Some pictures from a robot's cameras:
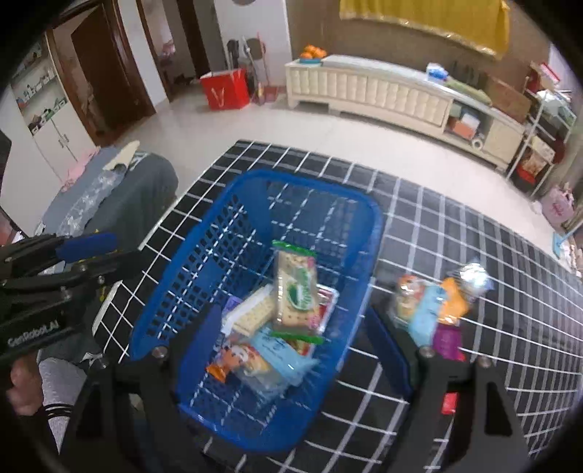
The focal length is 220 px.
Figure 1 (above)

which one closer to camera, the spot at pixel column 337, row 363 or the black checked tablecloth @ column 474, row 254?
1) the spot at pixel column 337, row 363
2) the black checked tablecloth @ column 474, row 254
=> 1)
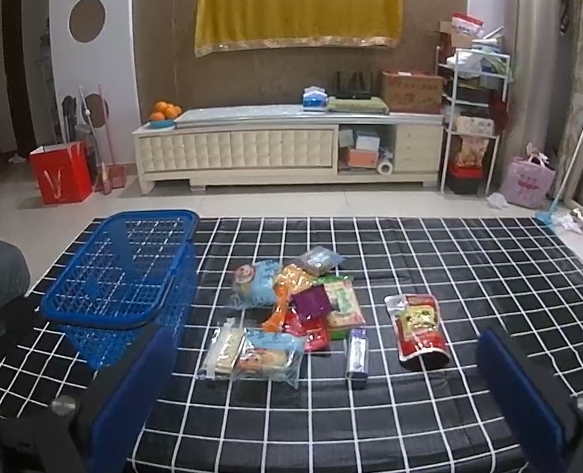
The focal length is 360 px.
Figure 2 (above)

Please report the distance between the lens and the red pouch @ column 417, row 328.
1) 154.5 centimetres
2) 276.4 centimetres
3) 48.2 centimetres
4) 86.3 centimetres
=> 3)
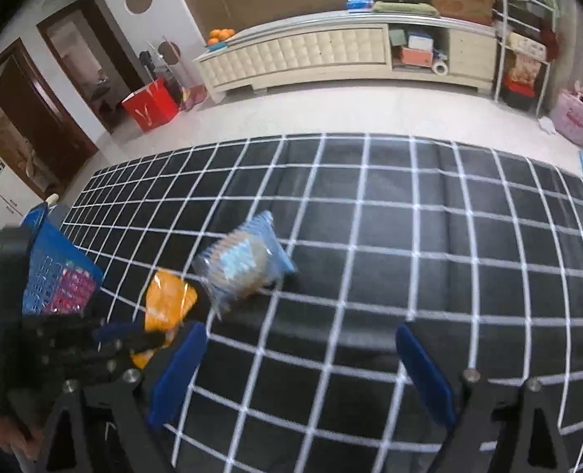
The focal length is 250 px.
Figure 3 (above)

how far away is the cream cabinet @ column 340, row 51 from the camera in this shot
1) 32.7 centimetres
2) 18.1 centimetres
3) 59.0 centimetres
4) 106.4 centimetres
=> 4)
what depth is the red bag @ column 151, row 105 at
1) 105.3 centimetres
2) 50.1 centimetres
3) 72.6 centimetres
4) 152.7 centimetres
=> 4)
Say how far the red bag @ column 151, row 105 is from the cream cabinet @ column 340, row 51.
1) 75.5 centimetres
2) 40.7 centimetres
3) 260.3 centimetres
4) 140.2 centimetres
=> 4)
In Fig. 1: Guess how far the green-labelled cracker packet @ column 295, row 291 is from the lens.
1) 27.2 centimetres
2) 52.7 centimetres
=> 1)
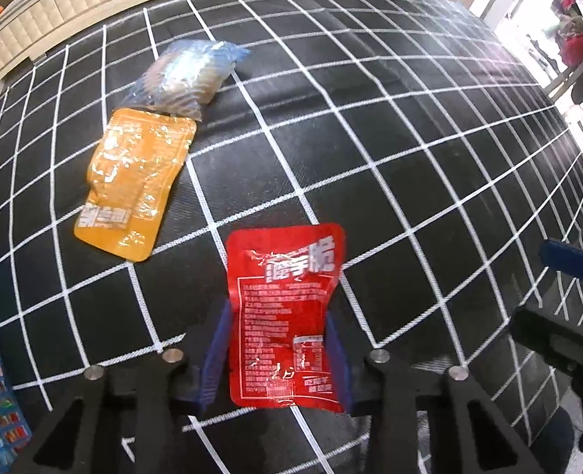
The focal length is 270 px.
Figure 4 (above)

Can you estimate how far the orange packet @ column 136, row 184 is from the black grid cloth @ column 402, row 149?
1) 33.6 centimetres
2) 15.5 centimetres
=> 2)
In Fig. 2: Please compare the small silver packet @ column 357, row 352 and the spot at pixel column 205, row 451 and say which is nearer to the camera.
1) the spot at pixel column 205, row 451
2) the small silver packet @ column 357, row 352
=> 1)
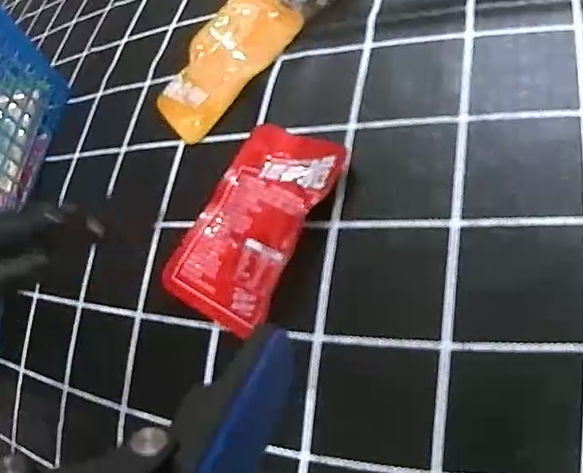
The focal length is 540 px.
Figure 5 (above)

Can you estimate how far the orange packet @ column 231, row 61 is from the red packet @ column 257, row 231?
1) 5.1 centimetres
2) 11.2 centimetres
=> 2)
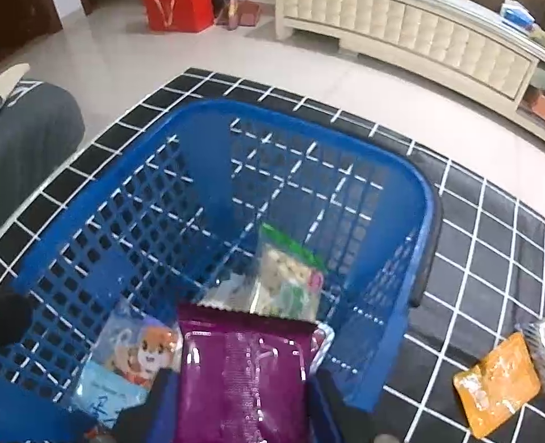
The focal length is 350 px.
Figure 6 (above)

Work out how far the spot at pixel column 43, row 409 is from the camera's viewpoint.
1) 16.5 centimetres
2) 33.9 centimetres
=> 1)
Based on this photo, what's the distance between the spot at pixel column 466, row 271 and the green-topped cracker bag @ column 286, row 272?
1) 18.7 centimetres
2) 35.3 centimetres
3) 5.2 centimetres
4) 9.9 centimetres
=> 1)
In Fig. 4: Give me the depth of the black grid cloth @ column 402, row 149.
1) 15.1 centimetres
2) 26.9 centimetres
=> 1)
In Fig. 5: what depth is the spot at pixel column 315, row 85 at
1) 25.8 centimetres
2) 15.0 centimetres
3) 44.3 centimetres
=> 1)
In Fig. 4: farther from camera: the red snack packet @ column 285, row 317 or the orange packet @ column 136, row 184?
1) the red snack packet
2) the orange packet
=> 2)
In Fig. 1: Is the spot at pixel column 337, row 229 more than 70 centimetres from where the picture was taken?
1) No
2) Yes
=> 1)
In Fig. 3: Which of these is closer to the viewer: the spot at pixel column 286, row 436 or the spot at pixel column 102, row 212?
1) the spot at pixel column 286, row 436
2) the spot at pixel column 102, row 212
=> 1)
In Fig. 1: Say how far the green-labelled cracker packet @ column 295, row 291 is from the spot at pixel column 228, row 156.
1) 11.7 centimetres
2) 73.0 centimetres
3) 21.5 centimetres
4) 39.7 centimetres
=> 4)
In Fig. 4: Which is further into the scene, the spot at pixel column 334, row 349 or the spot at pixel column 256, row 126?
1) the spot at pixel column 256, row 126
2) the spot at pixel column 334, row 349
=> 1)
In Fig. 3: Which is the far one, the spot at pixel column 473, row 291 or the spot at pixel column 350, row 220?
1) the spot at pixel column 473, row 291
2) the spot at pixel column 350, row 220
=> 2)
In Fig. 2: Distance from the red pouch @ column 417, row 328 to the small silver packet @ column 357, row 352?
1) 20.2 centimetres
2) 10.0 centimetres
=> 2)
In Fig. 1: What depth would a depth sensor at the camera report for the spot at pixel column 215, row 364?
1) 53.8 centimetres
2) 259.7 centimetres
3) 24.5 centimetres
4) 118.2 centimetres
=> 3)
